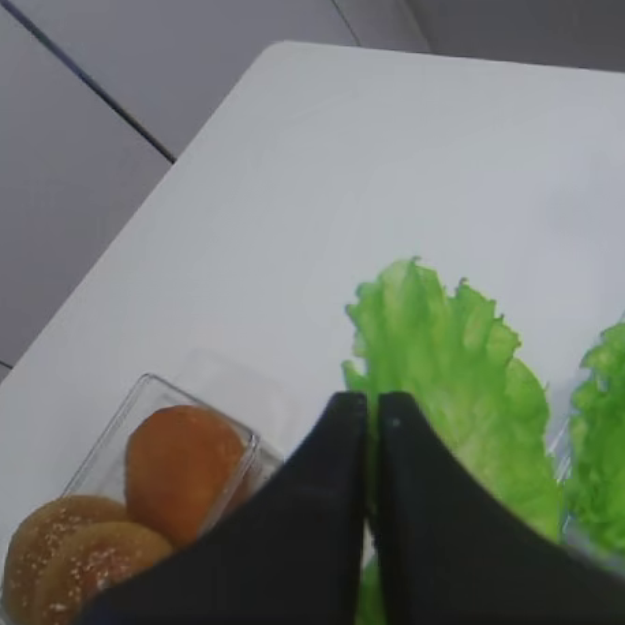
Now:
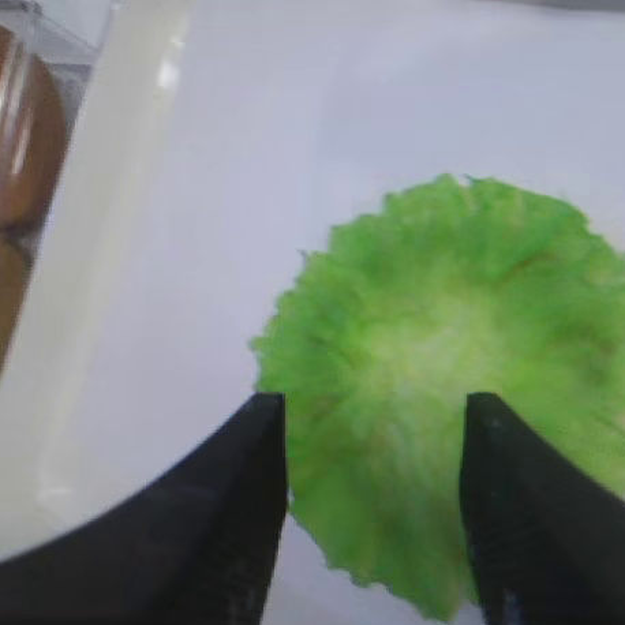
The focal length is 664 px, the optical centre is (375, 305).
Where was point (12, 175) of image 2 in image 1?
hidden
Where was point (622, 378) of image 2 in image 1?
out of view
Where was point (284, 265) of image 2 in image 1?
out of view
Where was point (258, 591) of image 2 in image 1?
on the gripper
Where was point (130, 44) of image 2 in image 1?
hidden
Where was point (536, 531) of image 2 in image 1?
on the gripper
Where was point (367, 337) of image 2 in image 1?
out of view
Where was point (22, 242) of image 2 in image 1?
hidden
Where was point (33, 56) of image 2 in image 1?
[249, 468]
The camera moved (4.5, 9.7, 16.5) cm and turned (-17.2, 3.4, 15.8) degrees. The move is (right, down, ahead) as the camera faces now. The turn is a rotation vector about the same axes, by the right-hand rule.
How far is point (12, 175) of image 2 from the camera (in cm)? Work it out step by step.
In image 1: hidden, so can't triangulate
Estimated depth ≈ 27.6 cm
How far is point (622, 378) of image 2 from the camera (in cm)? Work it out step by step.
In image 1: out of view, so can't triangulate
Estimated depth ≈ 15.9 cm
